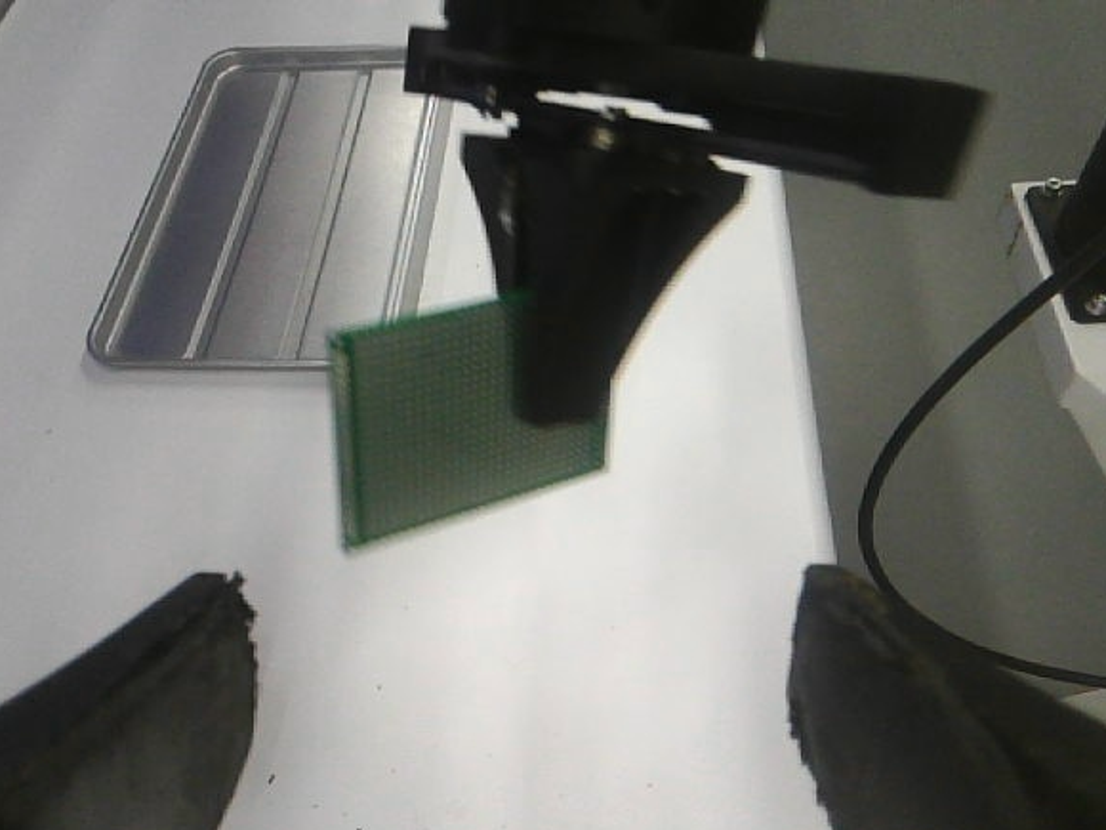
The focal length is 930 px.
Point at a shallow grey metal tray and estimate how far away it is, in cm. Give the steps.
Pixel: (285, 220)
Edges: (152, 188), (426, 238)
Size in the image = √((426 − 152)² + (238 − 188)²) = 279 px
True size ≈ 15.3 cm
Depth = focal length × true size / size in the image = 930 × 15.3 / 279 = 51.0 cm
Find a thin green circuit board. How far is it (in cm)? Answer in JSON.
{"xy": [433, 443], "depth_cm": 23.2}
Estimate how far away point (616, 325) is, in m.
0.231
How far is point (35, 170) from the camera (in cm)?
53.0
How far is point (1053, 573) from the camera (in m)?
1.083
